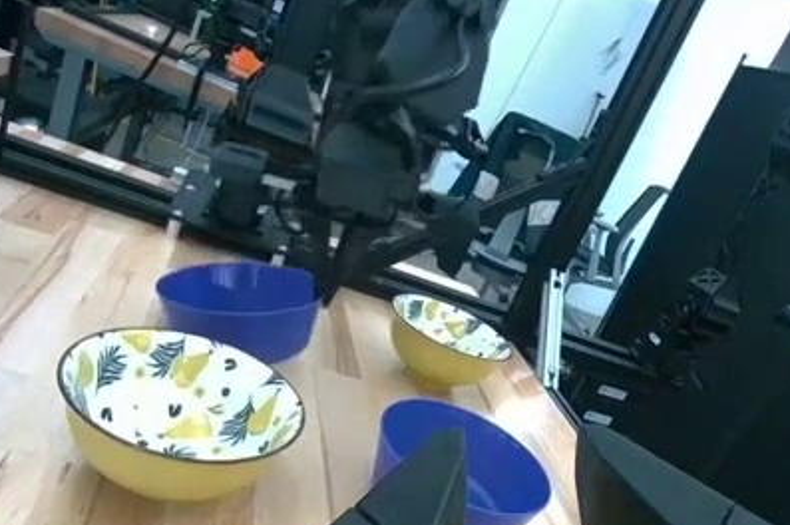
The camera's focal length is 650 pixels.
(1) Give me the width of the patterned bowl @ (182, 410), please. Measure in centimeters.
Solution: 11.6 centimeters.
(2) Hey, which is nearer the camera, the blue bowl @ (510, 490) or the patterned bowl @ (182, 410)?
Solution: The patterned bowl.
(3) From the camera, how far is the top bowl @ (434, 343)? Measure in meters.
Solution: 0.566 meters.
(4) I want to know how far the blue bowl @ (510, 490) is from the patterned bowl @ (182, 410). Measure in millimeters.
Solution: 226 millimeters.
